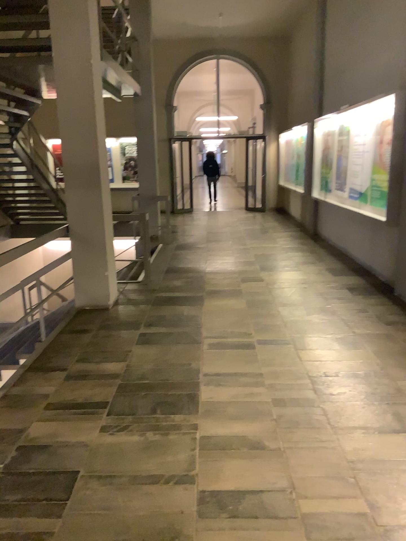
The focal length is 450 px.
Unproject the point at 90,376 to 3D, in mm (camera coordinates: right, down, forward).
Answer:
(-804, 807, 3256)

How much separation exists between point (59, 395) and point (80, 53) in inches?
124

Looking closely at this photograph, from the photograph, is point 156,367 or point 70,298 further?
point 70,298

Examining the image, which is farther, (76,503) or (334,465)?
(334,465)

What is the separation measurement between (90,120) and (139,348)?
226cm

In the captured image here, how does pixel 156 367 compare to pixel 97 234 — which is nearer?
pixel 156 367

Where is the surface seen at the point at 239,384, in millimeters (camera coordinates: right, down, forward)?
(253, 826, 3096)

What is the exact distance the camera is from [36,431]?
260 cm

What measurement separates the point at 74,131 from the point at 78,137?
76 mm

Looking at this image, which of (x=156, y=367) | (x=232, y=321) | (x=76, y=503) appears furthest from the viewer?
(x=232, y=321)

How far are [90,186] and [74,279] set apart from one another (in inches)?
40.6

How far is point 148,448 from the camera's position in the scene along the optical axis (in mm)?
2420

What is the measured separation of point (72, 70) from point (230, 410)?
137 inches

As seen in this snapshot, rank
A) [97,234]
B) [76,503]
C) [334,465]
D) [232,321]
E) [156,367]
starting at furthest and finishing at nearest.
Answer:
1. [97,234]
2. [232,321]
3. [156,367]
4. [334,465]
5. [76,503]

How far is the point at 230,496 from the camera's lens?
81.1 inches

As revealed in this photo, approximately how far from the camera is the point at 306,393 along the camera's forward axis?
296 centimetres

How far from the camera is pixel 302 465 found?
2.26 metres

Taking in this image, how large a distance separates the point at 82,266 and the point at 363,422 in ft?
10.4

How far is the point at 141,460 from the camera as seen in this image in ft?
7.59

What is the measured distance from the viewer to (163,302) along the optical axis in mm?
4926

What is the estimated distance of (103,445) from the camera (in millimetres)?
2445

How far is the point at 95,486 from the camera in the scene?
2.14 metres

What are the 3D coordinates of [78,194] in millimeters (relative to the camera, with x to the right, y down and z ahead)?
(-1242, -703, 4516)
